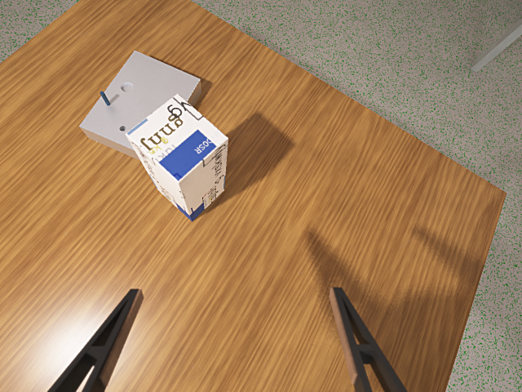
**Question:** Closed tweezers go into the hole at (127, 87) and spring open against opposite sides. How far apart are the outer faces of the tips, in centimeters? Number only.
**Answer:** 1.4

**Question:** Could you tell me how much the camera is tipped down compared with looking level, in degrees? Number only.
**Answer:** 71

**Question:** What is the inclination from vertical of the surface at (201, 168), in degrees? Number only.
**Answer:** 1

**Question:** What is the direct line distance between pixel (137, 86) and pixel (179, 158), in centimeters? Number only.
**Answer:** 17.5

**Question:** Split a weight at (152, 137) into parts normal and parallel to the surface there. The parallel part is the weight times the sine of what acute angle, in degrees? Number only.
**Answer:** 0

